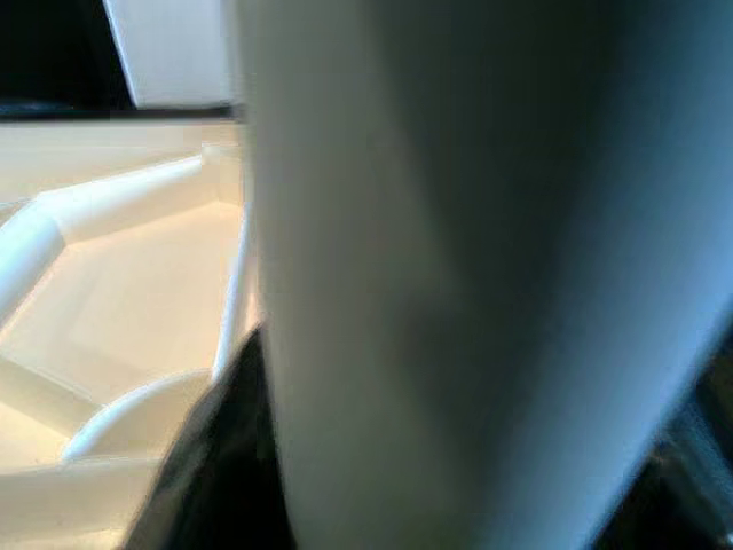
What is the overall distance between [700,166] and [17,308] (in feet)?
0.964

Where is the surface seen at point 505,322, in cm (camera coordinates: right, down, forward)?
(1.5, 0.6, 5.0)

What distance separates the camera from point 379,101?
0.047 m

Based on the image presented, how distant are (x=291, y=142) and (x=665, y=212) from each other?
3.9 centimetres

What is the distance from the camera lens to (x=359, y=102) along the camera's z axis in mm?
48

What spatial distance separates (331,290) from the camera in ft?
0.187

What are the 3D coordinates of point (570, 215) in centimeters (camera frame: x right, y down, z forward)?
(2.0, -0.5, 4.5)

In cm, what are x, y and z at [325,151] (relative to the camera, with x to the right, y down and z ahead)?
(-0.4, -1.3, 5.1)

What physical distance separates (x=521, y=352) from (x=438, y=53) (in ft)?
0.106

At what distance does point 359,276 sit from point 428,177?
0.014 m

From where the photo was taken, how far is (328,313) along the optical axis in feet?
0.191

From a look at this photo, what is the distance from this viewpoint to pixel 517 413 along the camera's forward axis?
55mm

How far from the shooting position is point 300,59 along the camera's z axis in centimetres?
4.7

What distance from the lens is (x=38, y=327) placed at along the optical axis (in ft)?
0.760

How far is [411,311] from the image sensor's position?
0.174 ft

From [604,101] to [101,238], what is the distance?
1.019ft

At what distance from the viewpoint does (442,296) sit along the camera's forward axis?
51 mm
